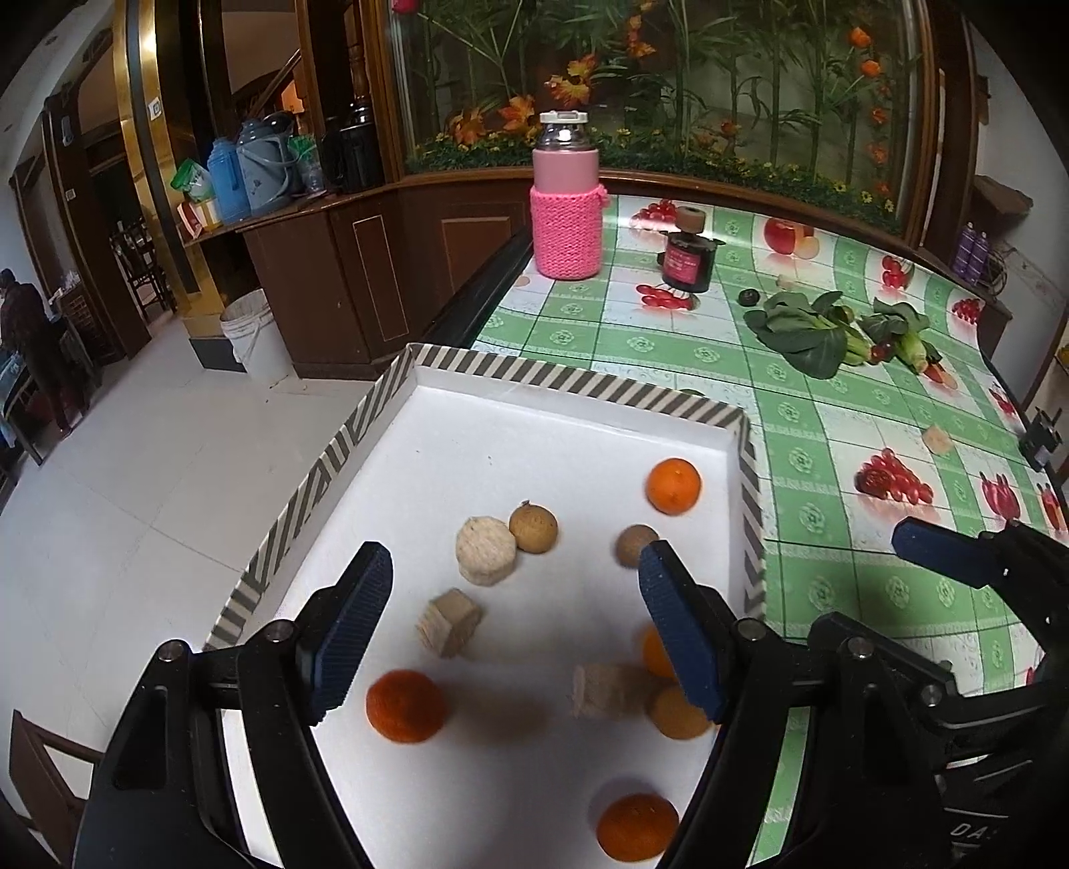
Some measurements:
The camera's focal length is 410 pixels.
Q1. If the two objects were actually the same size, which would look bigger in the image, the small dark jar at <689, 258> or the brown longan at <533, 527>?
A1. the brown longan

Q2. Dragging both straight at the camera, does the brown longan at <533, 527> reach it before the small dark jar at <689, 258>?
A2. yes

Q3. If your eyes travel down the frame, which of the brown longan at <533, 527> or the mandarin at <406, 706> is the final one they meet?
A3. the mandarin

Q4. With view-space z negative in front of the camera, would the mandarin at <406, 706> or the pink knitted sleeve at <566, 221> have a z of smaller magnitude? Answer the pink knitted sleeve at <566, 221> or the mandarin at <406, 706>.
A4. the mandarin

